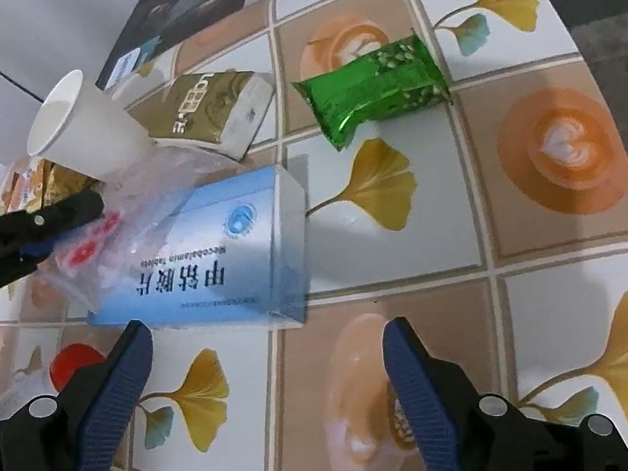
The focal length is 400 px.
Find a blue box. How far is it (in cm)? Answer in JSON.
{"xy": [231, 259], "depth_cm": 17.8}
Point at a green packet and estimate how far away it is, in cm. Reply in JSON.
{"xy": [393, 81], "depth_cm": 18.1}
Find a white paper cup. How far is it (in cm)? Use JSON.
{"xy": [80, 130], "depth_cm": 24.7}
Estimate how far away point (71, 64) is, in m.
1.06
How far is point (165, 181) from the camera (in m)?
0.22
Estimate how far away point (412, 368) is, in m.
0.09
